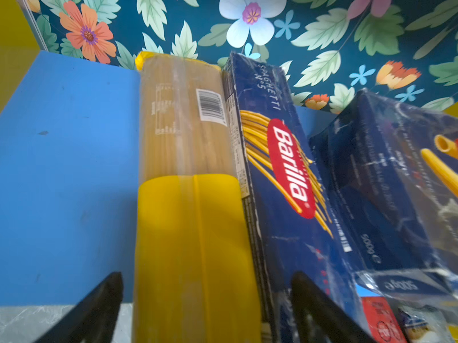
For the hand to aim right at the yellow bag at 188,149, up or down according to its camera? up
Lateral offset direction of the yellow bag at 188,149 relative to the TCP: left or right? left
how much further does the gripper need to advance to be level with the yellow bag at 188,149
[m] 0.070 m
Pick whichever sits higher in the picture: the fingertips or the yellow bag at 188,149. the yellow bag at 188,149
